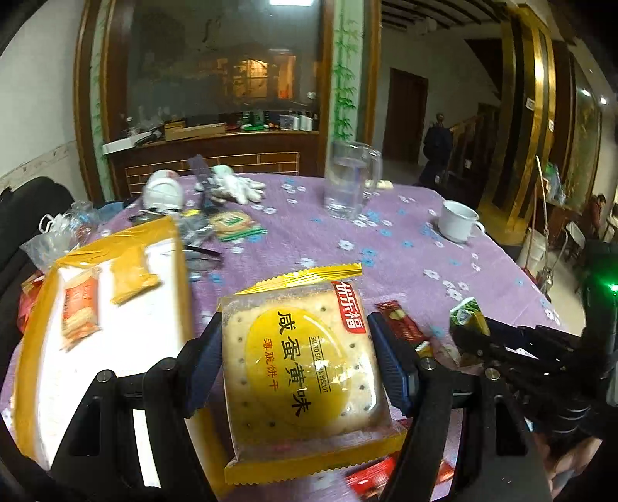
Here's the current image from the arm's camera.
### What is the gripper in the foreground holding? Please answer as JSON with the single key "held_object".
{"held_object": "packaged biscuit"}

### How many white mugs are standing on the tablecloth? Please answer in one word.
One

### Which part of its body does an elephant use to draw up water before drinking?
Its trunk

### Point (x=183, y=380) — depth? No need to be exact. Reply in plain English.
The camera depth at point (x=183, y=380) is 6 centimetres.

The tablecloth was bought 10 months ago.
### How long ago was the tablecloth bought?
The tablecloth was bought 10 months ago.

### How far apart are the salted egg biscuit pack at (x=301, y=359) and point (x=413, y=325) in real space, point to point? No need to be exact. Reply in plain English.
As the crow flies, the salted egg biscuit pack at (x=301, y=359) to point (x=413, y=325) is 19 centimetres.

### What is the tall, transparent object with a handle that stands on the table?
A glass pitcher

